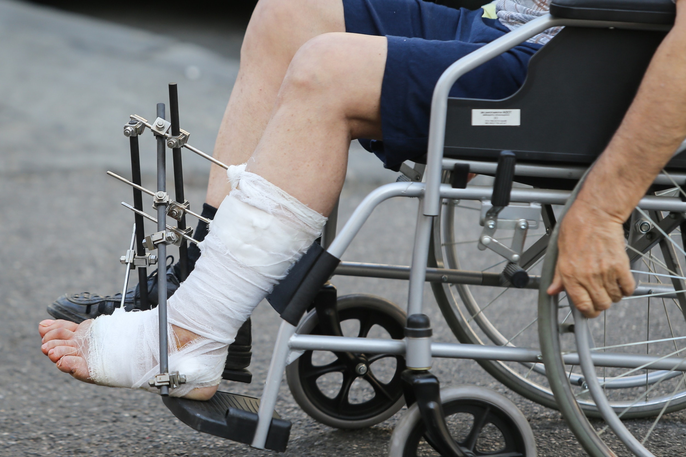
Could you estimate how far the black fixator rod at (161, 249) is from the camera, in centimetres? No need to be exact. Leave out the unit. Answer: 137
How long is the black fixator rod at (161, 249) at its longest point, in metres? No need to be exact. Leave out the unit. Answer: 0.40
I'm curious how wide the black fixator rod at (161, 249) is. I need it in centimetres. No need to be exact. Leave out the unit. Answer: 1
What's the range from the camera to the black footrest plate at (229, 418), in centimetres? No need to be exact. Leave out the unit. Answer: 134
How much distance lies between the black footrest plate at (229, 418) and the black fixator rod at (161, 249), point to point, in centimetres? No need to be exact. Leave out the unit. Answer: 25
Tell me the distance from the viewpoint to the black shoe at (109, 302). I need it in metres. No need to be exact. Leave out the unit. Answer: 1.51
